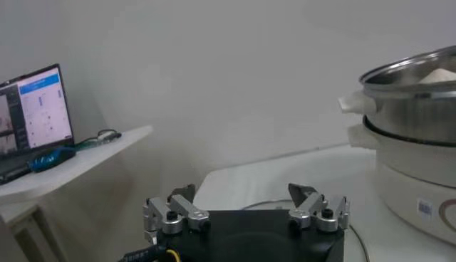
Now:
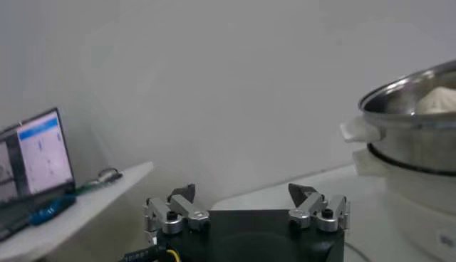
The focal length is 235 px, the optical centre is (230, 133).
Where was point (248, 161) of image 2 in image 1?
[245, 134]
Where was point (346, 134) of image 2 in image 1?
[344, 105]
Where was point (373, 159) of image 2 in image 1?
[367, 131]
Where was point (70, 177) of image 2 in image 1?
[69, 134]
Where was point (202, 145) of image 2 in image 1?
[202, 115]
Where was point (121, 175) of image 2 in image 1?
[120, 135]
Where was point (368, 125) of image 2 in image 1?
[366, 98]
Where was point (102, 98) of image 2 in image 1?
[105, 59]
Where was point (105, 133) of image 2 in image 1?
[105, 95]
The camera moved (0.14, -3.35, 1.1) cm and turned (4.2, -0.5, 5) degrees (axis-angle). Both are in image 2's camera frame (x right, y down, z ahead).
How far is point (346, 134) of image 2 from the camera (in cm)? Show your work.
In image 1: (344, 105)
Lens distortion: small
Without the rotation = (344, 105) rotated by (-4.2, 0.5, -5) degrees = (344, 112)
Parallax in y = 112 - 134 = -22 px
Pixels from centre = 112 - 133 = -21 px
Depth = (focal length * move down - pixels from centre * move ahead) / parallax = (235 * (-3.35) - (-21) * 1.1) / (-22) = (-787.25 - (-23.1)) / (-22) = -764.15 / (-22) = 34.7 cm
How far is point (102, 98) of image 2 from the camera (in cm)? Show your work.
In image 1: (105, 59)
Lens distortion: small
Without the rotation = (105, 59) rotated by (-4.2, 0.5, -5) degrees = (105, 89)
Parallax in y = 89 - 98 = -9 px, too small to triangulate
Depth: about 75.7 cm
